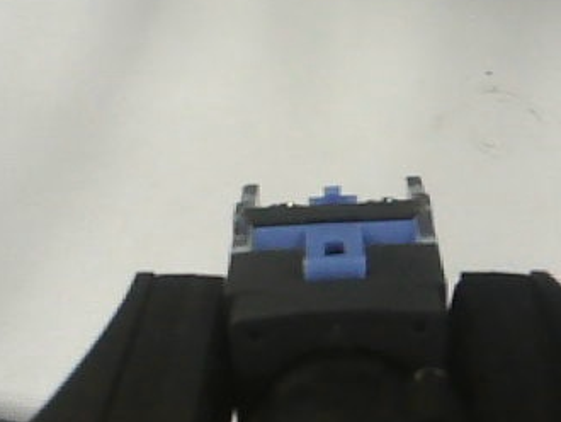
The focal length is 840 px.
how far is point (131, 147) from point (385, 395) in real life Answer: 20.3 inches.
Find the depth of point (385, 395). Answer: 4.0 inches.
What is the distance between the camera and point (131, 147)? Answer: 23.6 inches.
Let me check the distance from point (308, 252) to point (485, 104). Answer: 20.2 inches.
Give me the range from the camera to point (38, 404). Answer: 17.8 inches.
Quick one: depth of point (361, 257)? Answer: 4.4 inches.
Tell me the distance from the viewpoint to point (485, 104). Answer: 23.5 inches.
Find the real distance, not the image one, between point (38, 404) and point (325, 392). Answer: 15.0 inches.
